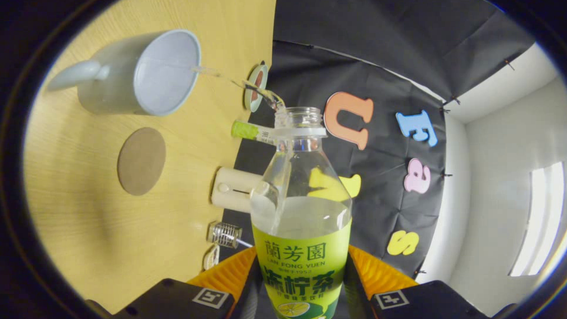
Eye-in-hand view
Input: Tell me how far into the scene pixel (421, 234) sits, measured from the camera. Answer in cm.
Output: 89.2 cm
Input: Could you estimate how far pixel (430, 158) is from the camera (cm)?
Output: 99.4 cm
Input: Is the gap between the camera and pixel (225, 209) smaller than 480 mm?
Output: no
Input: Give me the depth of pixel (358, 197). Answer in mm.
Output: 876 mm
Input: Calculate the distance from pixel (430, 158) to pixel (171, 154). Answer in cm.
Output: 137.4 cm
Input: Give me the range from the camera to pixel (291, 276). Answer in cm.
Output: 8.9 cm
